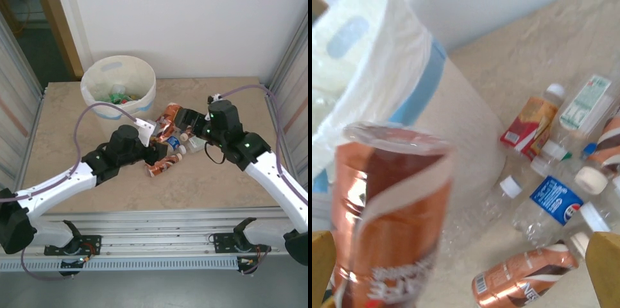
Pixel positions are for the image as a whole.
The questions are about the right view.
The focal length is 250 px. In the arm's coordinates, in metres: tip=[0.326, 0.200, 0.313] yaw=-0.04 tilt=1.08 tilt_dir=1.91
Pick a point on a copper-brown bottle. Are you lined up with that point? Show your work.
Copper-brown bottle: pixel (389, 212)
Where the gripper would land if it went straight down: (603, 274)
Error right in the picture ≈ -0.027 m
Error up in the picture ≈ 0.013 m
Picture right, in the arm's axes = (cos(yaw), sin(yaw)) = (cos(-0.04), sin(-0.04)) = (0.999, -0.040)
Picture up, in the arm's axes = (-sin(yaw), cos(yaw)) = (0.040, 0.999)
Move = error right * picture right + error up * picture up = -0.027 * (0.999, -0.040) + 0.013 * (0.040, 0.999) = (-0.026, 0.014) m
Goal = tip + move = (0.326, 0.200) + (-0.026, 0.014) = (0.300, 0.214) m
Length of the move = sqrt((-0.026)^2 + 0.014^2) = 0.030 m
Lined up (within 0.02 m)? 0.030 >= 0.02, so no
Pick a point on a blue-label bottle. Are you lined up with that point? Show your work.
Blue-label bottle: pixel (553, 196)
Where the gripper would land if it went straight down: (603, 274)
Error right in the picture ≈ -0.028 m
Error up in the picture ≈ 0.090 m
Picture right, in the arm's axes = (cos(yaw), sin(yaw)) = (cos(-0.04), sin(-0.04)) = (0.999, -0.040)
Picture up, in the arm's axes = (-sin(yaw), cos(yaw)) = (0.040, 0.999)
Move = error right * picture right + error up * picture up = -0.028 * (0.999, -0.040) + 0.090 * (0.040, 0.999) = (-0.024, 0.091) m
Goal = tip + move = (0.326, 0.200) + (-0.024, 0.091) = (0.302, 0.291) m
Length of the move = sqrt((-0.024)^2 + 0.091^2) = 0.094 m
Lined up (within 0.02 m)? 0.094 >= 0.02, so no
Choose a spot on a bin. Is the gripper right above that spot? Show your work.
Bin: pixel (466, 128)
Where the gripper would land if it went straight down: (603, 274)
Error right in the picture ≈ -0.103 m
Error up in the picture ≈ 0.176 m
Picture right, in the arm's axes = (cos(yaw), sin(yaw)) = (cos(-0.04), sin(-0.04)) = (0.999, -0.040)
Picture up, in the arm's axes = (-sin(yaw), cos(yaw)) = (0.040, 0.999)
Move = error right * picture right + error up * picture up = -0.103 * (0.999, -0.040) + 0.176 * (0.040, 0.999) = (-0.096, 0.180) m
Goal = tip + move = (0.326, 0.200) + (-0.096, 0.180) = (0.230, 0.380) m
Length of the move = sqrt((-0.096)^2 + 0.180^2) = 0.204 m
Lined up (within 0.02 m)? 0.204 >= 0.02, so no
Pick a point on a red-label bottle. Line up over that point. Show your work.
Red-label bottle: pixel (527, 125)
Where the gripper would land if it went straight down: (603, 274)
Error right in the picture ≈ -0.046 m
Error up in the picture ≈ 0.202 m
Picture right, in the arm's axes = (cos(yaw), sin(yaw)) = (cos(-0.04), sin(-0.04)) = (0.999, -0.040)
Picture up, in the arm's axes = (-sin(yaw), cos(yaw)) = (0.040, 0.999)
Move = error right * picture right + error up * picture up = -0.046 * (0.999, -0.040) + 0.202 * (0.040, 0.999) = (-0.038, 0.204) m
Goal = tip + move = (0.326, 0.200) + (-0.038, 0.204) = (0.288, 0.404) m
Length of the move = sqrt((-0.038)^2 + 0.204^2) = 0.208 m
Lined up to begin with (within 0.02 m)? 0.208 >= 0.02, so no
